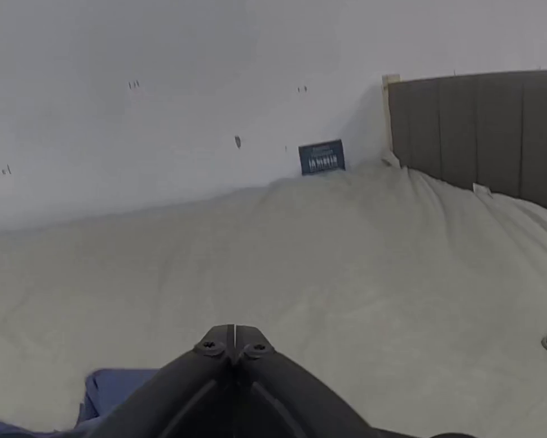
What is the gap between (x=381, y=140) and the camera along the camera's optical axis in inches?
48.23

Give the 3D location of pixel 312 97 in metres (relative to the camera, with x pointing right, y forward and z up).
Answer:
(0.153, 1.132, 0.445)

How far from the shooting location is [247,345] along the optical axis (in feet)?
0.331

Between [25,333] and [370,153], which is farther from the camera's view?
[370,153]

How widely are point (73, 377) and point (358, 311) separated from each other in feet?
1.310

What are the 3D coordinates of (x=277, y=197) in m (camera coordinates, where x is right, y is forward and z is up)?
(0.012, 0.988, 0.066)

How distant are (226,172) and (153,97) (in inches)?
15.28

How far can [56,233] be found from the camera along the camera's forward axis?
0.907 m

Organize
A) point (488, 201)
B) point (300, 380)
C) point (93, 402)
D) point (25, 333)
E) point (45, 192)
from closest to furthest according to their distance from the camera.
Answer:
point (300, 380) < point (93, 402) < point (25, 333) < point (488, 201) < point (45, 192)

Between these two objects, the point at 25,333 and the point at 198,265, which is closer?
the point at 25,333

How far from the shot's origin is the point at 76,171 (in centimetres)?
105.7

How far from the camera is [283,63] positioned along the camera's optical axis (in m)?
1.073

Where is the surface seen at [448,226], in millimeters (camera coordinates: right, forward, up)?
(350, 585, -21)

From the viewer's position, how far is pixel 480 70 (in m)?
1.200

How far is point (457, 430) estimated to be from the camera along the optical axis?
0.780ft

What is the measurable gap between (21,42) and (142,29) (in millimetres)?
522

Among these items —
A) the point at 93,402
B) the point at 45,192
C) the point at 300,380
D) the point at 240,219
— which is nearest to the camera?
the point at 300,380

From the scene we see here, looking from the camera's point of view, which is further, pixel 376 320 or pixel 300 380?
pixel 376 320

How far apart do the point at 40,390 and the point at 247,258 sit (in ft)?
1.409

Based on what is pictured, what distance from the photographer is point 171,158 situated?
3.646ft

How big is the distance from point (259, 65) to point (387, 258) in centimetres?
84.4

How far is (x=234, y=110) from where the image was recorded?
109.8 centimetres

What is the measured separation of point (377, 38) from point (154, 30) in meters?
0.855
